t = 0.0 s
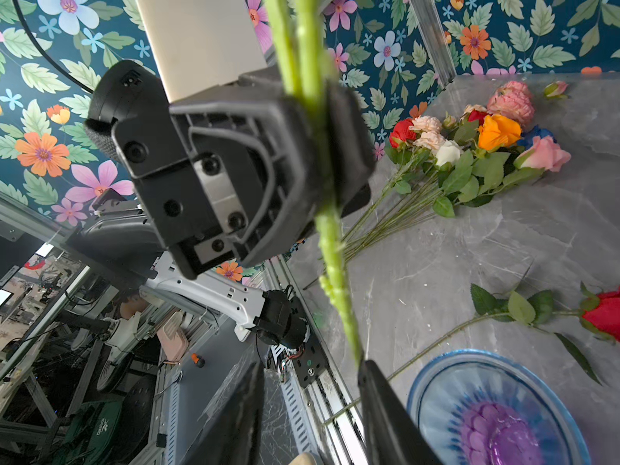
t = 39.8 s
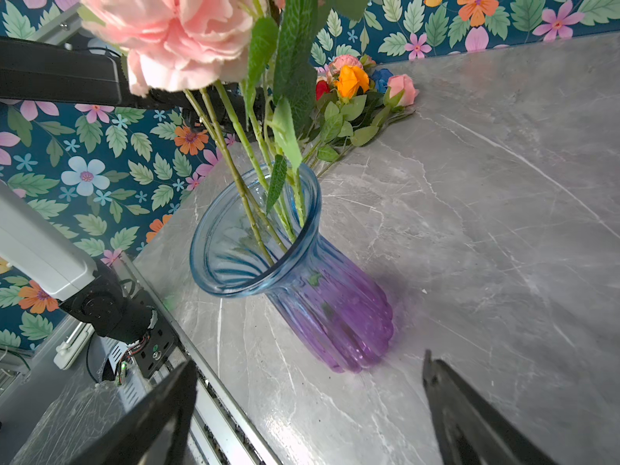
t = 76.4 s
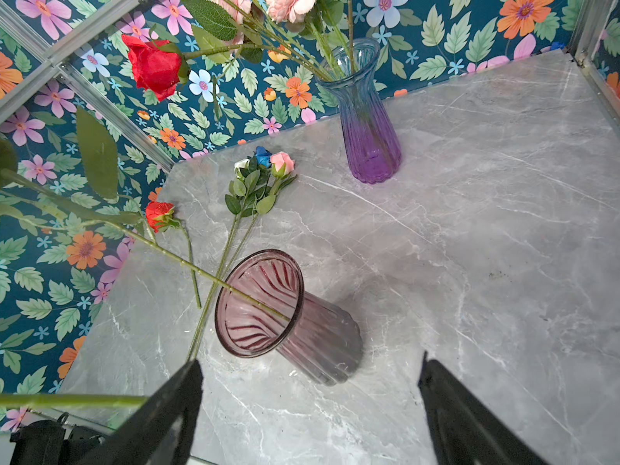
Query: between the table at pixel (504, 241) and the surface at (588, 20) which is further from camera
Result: The surface at (588, 20).
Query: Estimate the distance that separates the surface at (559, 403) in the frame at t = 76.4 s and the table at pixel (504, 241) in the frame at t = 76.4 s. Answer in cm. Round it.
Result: 19 cm.
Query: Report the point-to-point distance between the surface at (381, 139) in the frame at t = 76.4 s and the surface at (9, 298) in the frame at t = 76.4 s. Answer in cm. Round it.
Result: 91 cm.
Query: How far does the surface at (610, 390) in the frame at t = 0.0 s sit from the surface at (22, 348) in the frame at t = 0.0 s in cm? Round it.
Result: 116 cm.
